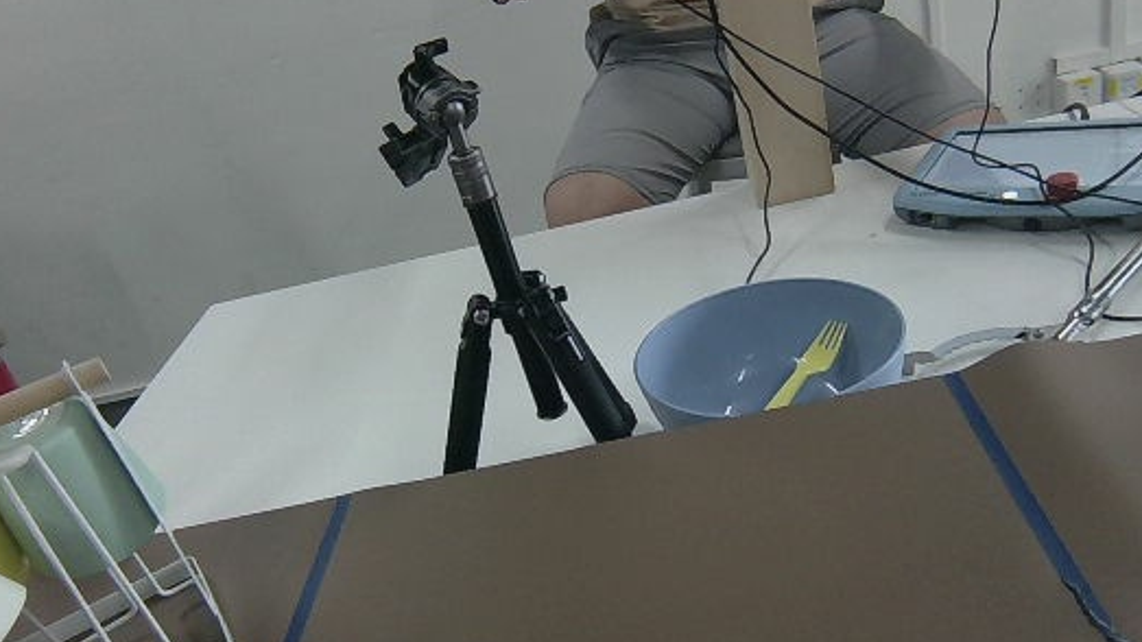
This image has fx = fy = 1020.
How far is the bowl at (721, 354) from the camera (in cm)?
73.3
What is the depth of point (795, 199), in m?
1.188
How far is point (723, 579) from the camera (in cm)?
52.2
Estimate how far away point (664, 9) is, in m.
1.517
